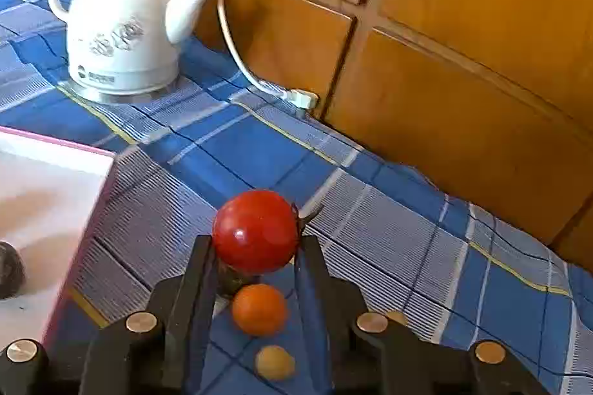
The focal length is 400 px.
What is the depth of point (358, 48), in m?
0.487
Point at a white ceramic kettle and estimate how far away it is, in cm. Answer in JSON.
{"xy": [129, 17], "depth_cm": 41.1}
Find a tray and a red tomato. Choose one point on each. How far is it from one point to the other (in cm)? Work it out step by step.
Tray: at (32, 192), depth ≈ 32.0 cm
Red tomato: at (254, 227), depth ≈ 11.0 cm
Offset across the image ≈ 20.5 cm
Depth offset = 32.0 - 11.0 = 21.0 cm
Total distance = √(offset across the image² + depth offset²) = √(20.5² + 21.0²) = 29.3 cm
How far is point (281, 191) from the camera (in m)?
0.405
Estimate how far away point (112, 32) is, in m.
0.412
